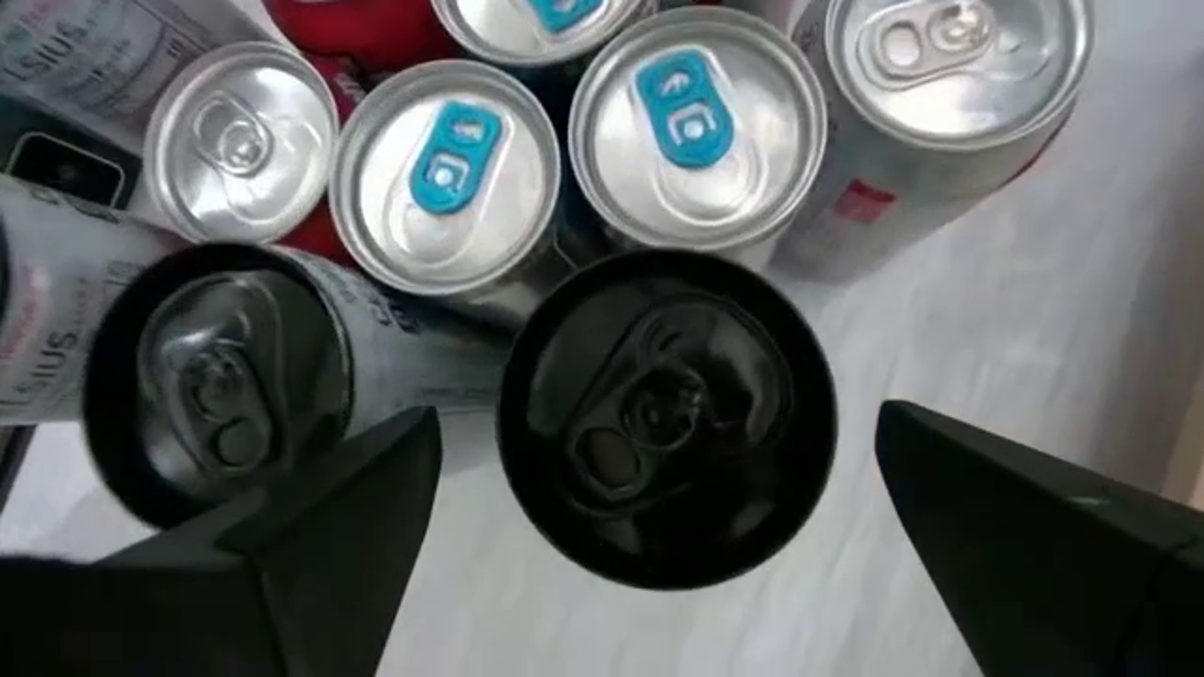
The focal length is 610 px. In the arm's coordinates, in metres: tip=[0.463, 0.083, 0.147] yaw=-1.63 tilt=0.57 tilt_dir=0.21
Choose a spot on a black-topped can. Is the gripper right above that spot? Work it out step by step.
Black-topped can: pixel (666, 418)
Spot straight below the gripper: (658, 442)
Error right in the image ~ 0.002 m
Error up in the image ~ 0.004 m
Image right, in the arm's axes = (cos(yaw), sin(yaw)) = (cos(-1.63), sin(-1.63)) = (-0.059, -0.998)
Image up, in the arm's axes = (-sin(yaw), cos(yaw)) = (0.998, -0.059)
Move = error right * image right + error up * image up = 0.002 * (-0.059, -0.998) + 0.004 * (0.998, -0.059) = (0.004, -0.002) m
Goal = tip + move = (0.463, 0.083) + (0.004, -0.002) = (0.467, 0.081) m
Distance to move = sqrt(0.004**2 + (-0.002)**2) = 0.004 m
Lined up (within 0.02 m)? 0.004 < 0.02, so yes
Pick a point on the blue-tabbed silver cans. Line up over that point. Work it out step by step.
Blue-tabbed silver cans: pixel (697, 125)
Spot straight below the gripper: (658, 442)
Error right in the image ~ 0.008 m
Error up in the image ~ 0.065 m
Image right, in the arm's axes = (cos(yaw), sin(yaw)) = (cos(-1.63), sin(-1.63)) = (-0.059, -0.998)
Image up, in the arm's axes = (-sin(yaw), cos(yaw)) = (0.998, -0.059)
Move = error right * image right + error up * image up = 0.008 * (-0.059, -0.998) + 0.065 * (0.998, -0.059) = (0.064, -0.012) m
Goal = tip + move = (0.463, 0.083) + (0.064, -0.012) = (0.527, 0.071) m
Distance to move = sqrt(0.064**2 + (-0.012)**2) = 0.065 m
Lined up to begin with (within 0.02 m)? 0.065 >= 0.02, so no
